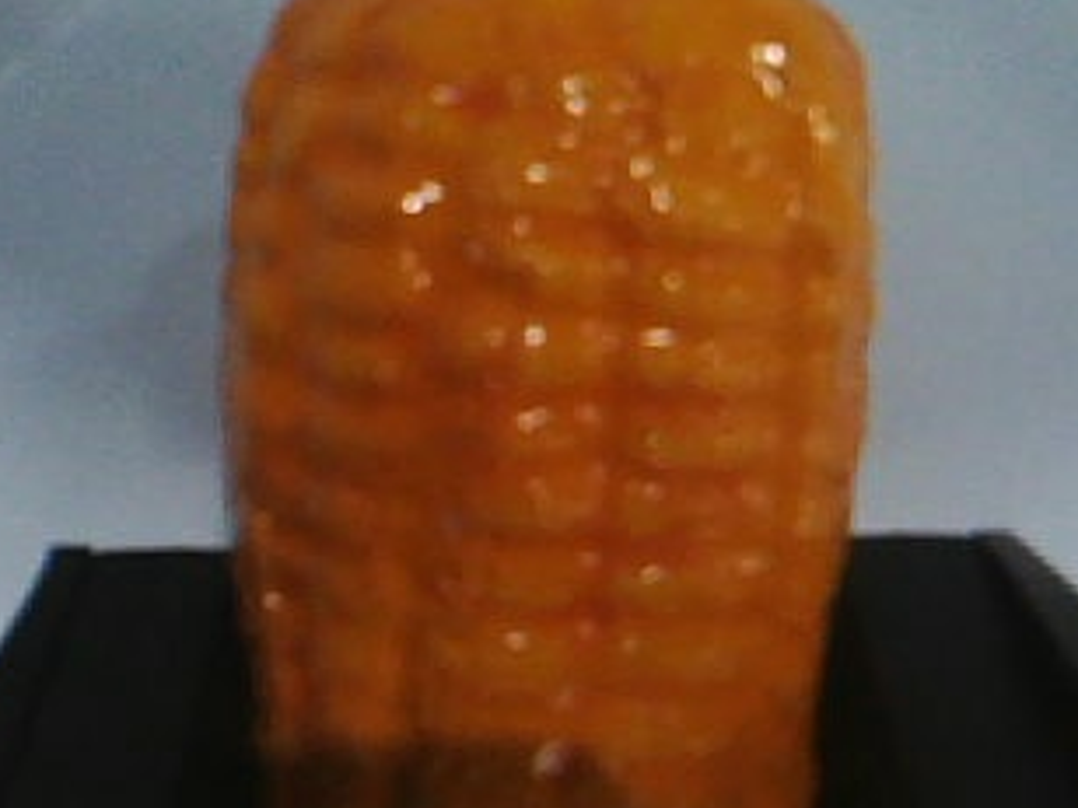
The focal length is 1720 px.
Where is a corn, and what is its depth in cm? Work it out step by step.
Pixel: (554, 187)
Edge pixels: (232, 463), (852, 463)
Size in pixels = 852 - 232 = 620 px
True size: about 3.8 cm
Distance from the camera = focal length * true size / size in pixels = 1720 * 3.8 / 620 = 10.5 cm
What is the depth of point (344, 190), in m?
0.10
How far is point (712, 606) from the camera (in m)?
0.10
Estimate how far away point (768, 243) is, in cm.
10.0
